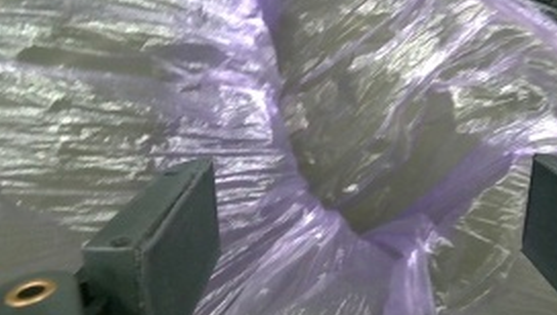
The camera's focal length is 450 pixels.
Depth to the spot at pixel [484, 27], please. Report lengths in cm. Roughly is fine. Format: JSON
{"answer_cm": 14}
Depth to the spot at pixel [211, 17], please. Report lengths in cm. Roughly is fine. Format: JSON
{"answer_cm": 15}
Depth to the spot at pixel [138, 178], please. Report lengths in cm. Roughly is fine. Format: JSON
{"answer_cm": 12}
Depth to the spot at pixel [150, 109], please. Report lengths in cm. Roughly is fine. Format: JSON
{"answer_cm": 13}
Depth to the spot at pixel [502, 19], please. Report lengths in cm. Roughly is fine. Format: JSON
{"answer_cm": 14}
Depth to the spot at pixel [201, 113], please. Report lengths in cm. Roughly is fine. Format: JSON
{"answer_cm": 13}
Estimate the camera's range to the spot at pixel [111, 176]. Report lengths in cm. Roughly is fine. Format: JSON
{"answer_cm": 12}
